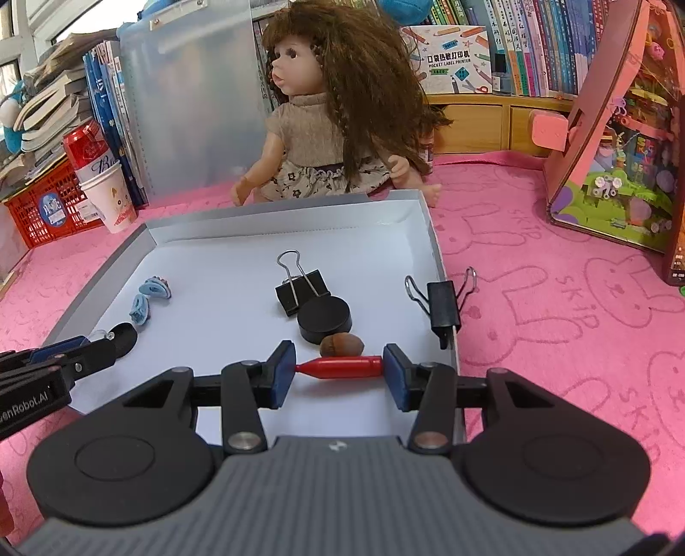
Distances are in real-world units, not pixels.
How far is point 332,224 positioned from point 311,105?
13.0cm

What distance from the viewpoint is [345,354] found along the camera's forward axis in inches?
6.69

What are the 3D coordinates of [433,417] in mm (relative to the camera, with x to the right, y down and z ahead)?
(22, 33, 65)

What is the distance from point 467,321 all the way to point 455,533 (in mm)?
171

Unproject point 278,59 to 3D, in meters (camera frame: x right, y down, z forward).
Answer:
(-0.061, -0.215, 0.264)

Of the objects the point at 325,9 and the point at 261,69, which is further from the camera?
the point at 261,69

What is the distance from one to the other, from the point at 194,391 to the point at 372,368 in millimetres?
92

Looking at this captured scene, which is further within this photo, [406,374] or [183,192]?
[183,192]

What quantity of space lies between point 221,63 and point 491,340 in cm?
44.3

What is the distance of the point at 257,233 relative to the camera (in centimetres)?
30.2

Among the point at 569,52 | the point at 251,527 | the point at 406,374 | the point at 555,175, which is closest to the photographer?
the point at 251,527

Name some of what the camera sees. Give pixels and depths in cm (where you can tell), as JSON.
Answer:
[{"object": "brown acorn", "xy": [343, 344], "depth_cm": 17.1}, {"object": "shallow white box lid", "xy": [433, 239], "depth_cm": 21.1}, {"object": "flat black disc", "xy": [124, 335], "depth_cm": 20.9}, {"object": "black binder clip", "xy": [302, 288], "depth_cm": 21.7}, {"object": "doll", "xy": [334, 107], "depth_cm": 28.3}, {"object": "pink toy house", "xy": [621, 141]}]

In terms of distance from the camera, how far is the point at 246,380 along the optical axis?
0.08m

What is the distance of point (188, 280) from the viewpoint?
10.40 inches

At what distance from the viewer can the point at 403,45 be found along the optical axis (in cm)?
24.8

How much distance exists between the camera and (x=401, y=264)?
0.24 m

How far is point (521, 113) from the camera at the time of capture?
0.34 metres

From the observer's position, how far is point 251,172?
32.7 cm
